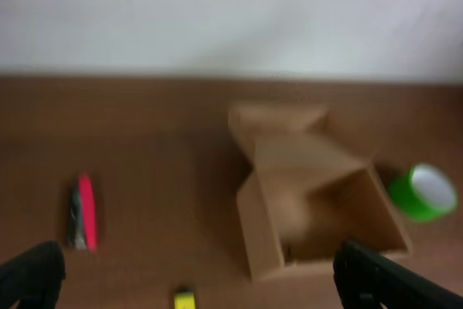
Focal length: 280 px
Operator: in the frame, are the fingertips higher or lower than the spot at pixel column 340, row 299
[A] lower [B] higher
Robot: [B] higher
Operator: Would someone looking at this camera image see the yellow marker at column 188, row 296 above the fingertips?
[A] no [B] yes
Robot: [A] no
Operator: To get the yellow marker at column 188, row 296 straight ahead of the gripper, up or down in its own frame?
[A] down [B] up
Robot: [A] down
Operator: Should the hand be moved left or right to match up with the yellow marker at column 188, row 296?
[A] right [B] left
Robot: [B] left
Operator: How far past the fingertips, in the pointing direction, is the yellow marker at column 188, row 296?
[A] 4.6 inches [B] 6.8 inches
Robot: [B] 6.8 inches
